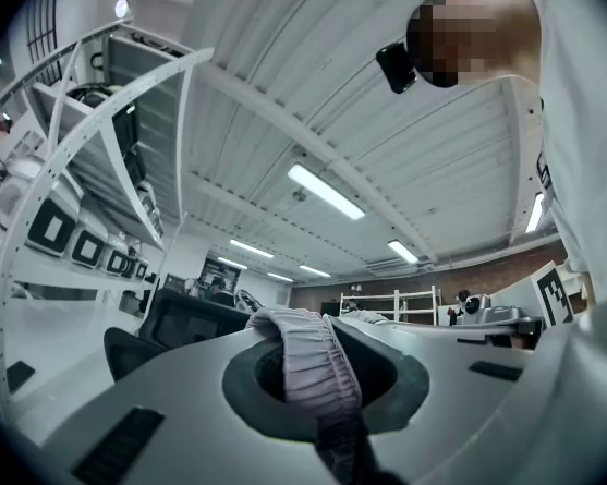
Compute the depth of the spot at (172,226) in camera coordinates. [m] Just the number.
4.604
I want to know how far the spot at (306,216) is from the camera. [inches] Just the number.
126.7
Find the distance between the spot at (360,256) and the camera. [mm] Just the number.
4552
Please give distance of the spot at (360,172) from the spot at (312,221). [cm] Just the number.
157.1
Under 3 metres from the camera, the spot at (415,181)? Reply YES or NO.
YES
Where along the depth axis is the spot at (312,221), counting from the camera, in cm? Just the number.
336.9
